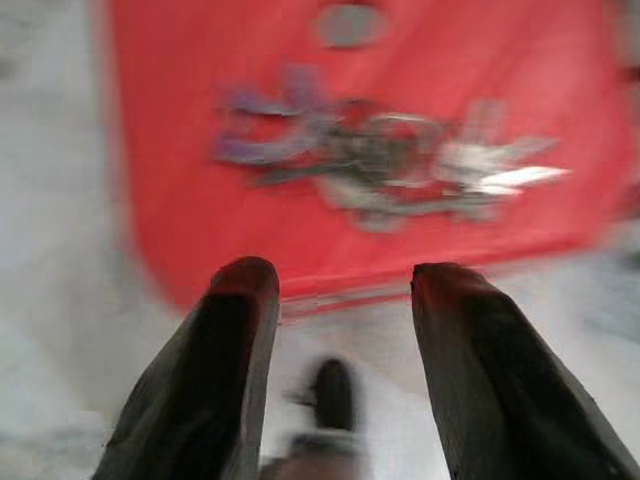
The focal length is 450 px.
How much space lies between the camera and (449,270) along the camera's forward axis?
0.297 feet

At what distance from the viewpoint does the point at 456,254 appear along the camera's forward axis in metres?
0.219

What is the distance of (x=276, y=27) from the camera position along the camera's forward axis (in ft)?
0.770

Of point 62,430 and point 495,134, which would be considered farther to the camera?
point 62,430

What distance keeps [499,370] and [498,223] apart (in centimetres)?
17.2

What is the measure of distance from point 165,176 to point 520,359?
0.205 m

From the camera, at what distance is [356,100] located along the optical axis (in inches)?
8.95

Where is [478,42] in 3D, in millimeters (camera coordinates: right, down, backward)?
(81, -101, -231)

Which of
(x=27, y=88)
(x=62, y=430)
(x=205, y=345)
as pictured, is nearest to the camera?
(x=205, y=345)

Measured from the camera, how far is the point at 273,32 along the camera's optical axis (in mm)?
234

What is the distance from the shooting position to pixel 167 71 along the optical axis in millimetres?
235

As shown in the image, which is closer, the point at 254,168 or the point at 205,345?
the point at 205,345

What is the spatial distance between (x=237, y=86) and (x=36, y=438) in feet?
2.185

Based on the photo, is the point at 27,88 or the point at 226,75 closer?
the point at 226,75

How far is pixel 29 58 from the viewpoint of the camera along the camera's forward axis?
0.828m

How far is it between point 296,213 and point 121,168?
0.095 m

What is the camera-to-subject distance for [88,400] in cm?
64.5

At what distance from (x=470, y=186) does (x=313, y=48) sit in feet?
0.350

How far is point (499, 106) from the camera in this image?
0.742 feet

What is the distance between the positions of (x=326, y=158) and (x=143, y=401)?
0.581 feet

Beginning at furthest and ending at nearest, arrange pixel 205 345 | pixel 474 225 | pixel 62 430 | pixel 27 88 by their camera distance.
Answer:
pixel 27 88
pixel 62 430
pixel 474 225
pixel 205 345

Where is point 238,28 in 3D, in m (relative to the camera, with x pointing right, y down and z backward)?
(-0.043, -0.111, -0.236)

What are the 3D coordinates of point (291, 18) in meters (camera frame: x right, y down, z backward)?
(-0.015, -0.116, -0.235)
